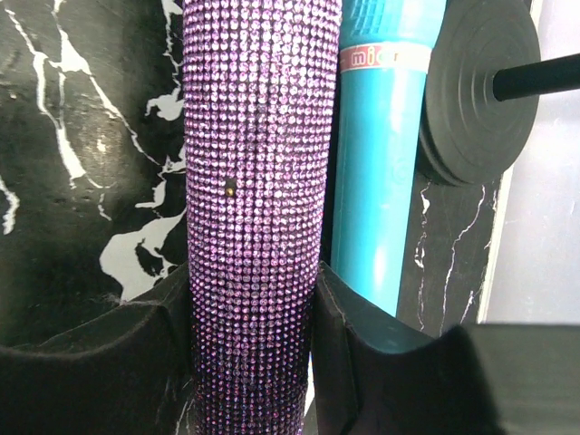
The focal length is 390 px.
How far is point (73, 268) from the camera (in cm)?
13.7
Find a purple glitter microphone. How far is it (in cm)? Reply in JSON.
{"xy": [258, 43], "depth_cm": 8.7}
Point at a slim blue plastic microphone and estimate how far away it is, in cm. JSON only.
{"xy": [390, 27], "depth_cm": 14.9}
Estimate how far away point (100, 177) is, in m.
0.137
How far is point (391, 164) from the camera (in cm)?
16.2
